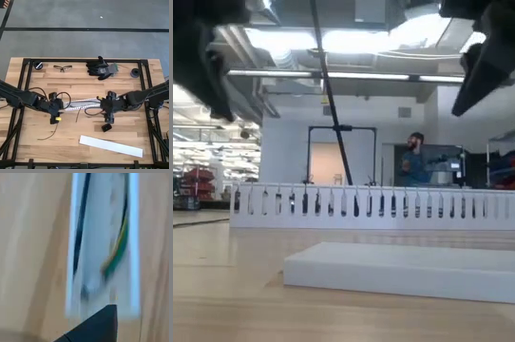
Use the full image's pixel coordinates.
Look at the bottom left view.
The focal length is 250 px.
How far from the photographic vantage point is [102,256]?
0.784 feet

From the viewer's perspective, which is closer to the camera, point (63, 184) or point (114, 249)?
point (114, 249)

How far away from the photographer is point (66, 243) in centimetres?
25.2

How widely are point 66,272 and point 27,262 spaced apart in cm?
4.0

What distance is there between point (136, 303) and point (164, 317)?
2.7cm

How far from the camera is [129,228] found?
0.241 metres

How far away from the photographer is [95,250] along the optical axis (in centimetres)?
24.3

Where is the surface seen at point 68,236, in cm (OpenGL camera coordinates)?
(-1.4, 2.0, -25.4)

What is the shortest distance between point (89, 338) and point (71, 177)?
0.229m

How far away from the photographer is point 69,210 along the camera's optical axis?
10.37 inches

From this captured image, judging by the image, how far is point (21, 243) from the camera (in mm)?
264

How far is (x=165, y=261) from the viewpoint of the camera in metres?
0.222

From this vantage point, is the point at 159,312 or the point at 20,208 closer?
the point at 159,312

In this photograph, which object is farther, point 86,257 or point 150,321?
point 86,257

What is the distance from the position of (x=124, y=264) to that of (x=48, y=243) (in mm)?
78

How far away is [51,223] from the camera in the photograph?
10.37 inches

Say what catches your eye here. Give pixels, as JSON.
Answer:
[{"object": "cables", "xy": [118, 250]}]

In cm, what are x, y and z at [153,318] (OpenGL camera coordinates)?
(5.9, -5.2, -20.9)
